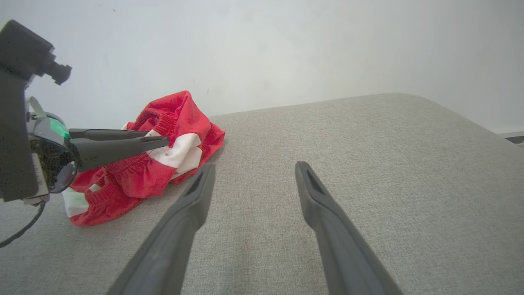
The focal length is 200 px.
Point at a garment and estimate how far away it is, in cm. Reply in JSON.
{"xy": [109, 189], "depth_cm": 20.1}
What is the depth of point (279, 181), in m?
0.222
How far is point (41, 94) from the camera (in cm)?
60.6
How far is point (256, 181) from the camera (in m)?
0.226
